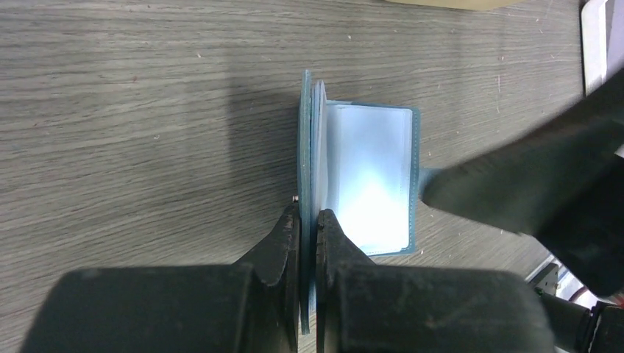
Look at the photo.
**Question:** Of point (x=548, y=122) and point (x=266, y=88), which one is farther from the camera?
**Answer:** point (x=266, y=88)

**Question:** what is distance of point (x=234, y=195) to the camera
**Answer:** 16.7cm

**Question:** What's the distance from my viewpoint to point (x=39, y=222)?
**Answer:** 12.1cm

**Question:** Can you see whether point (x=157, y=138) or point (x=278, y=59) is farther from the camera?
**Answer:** point (x=278, y=59)

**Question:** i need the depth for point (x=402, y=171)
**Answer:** 21.8cm

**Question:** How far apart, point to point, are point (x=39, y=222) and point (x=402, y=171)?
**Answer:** 19.5cm

